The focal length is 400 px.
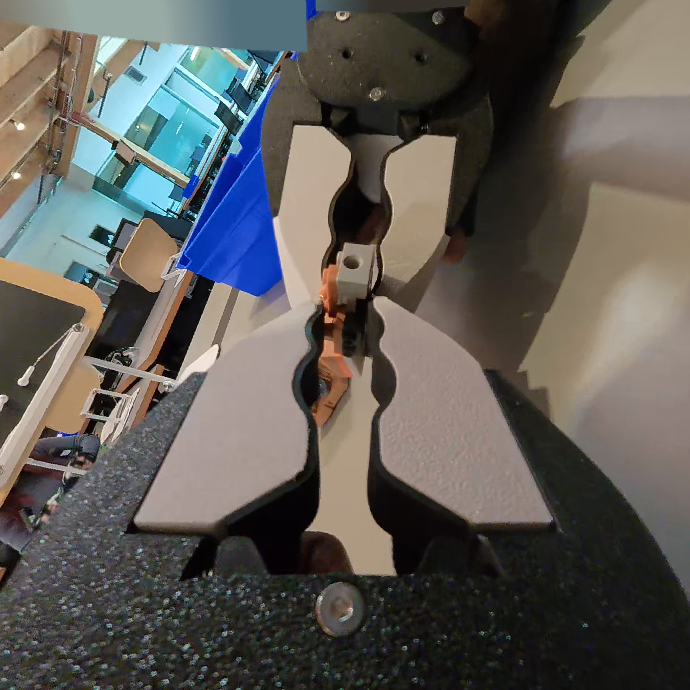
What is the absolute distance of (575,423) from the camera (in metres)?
0.140

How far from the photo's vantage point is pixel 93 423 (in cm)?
280.1

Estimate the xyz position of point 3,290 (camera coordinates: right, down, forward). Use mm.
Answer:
(-455, -74, 537)

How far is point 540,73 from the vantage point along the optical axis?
9.44 inches

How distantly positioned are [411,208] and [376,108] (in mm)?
47

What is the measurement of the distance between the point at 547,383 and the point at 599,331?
0.086 feet

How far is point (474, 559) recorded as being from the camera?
0.064 meters

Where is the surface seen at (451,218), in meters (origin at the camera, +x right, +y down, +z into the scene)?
(0.040, -0.048, 0.150)

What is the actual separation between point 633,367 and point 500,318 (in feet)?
0.202

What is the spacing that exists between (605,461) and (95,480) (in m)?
0.139

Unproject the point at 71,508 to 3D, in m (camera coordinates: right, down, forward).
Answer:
(-0.044, 0.026, 0.067)

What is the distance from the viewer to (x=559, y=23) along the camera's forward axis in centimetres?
24.5

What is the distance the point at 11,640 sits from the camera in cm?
5.2

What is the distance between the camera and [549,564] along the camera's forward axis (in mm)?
59

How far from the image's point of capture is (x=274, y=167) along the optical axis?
164 millimetres

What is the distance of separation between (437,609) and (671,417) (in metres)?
0.110

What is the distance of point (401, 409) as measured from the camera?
0.085 metres

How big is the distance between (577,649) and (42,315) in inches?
26.18
